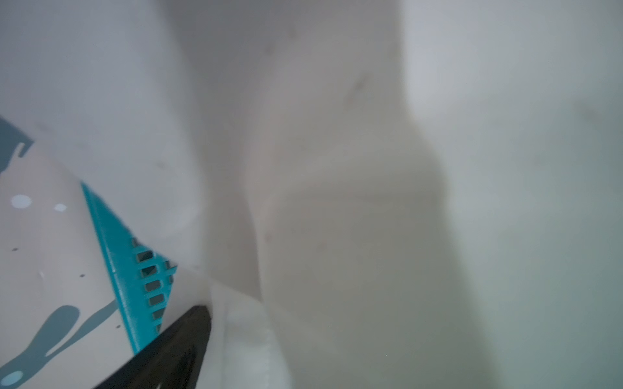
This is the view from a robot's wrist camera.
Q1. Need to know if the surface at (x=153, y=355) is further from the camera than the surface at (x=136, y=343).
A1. no

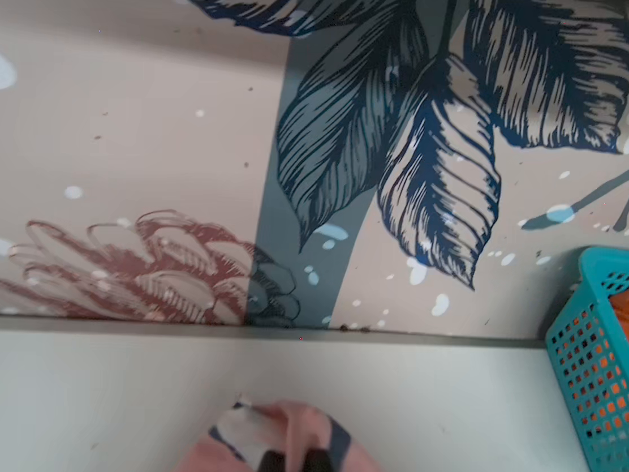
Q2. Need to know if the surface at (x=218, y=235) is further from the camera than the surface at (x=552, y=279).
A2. no

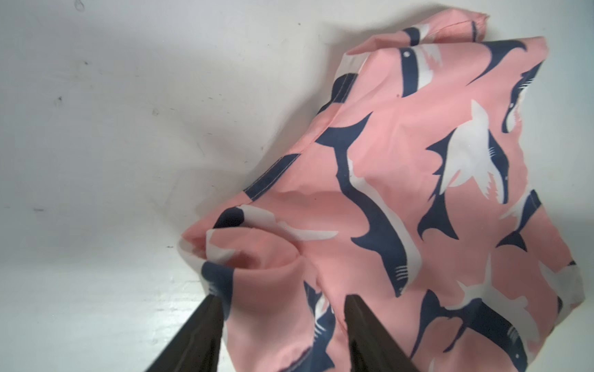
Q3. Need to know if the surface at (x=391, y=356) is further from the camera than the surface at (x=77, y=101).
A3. no

